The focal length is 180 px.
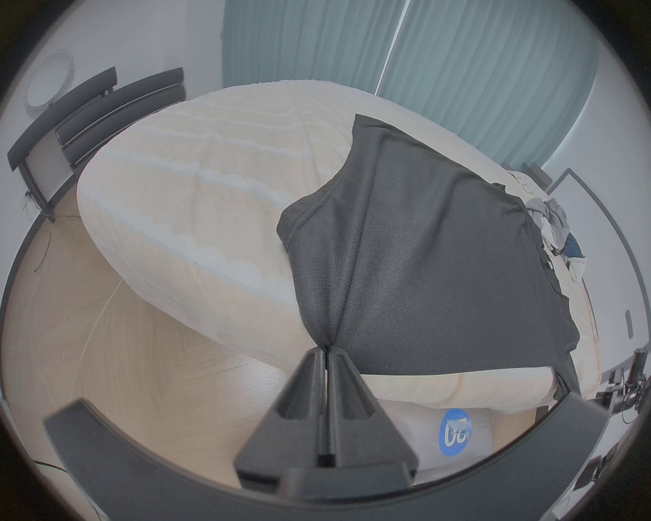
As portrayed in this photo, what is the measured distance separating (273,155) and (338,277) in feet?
0.541

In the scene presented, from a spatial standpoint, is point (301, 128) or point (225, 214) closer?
point (225, 214)

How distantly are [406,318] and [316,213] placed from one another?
0.108 metres

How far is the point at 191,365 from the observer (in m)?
0.376

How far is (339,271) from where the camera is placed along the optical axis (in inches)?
4.78

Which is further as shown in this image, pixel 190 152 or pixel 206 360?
pixel 206 360

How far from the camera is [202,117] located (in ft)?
0.760

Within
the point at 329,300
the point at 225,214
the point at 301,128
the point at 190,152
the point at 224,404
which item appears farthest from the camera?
the point at 224,404

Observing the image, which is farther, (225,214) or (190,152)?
(190,152)

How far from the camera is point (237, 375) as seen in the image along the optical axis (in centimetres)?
40.3

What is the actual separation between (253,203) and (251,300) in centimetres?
8.2

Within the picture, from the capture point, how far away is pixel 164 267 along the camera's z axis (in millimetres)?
120

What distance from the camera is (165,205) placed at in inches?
4.95

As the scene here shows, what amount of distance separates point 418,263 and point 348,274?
0.070 m

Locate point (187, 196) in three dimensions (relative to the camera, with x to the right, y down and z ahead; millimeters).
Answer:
(-127, -60, 133)

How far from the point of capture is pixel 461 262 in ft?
0.526

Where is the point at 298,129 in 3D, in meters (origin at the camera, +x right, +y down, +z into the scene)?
(-0.040, -0.204, 0.234)

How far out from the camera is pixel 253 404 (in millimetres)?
374

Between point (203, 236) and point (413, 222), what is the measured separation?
191mm

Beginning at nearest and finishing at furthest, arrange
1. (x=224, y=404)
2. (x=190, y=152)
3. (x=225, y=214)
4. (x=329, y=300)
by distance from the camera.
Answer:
1. (x=329, y=300)
2. (x=225, y=214)
3. (x=190, y=152)
4. (x=224, y=404)

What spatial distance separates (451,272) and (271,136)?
0.283 meters

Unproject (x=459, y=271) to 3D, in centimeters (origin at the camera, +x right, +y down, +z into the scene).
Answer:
(14.0, 1.2, 15.4)

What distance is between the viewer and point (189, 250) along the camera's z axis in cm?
11.7
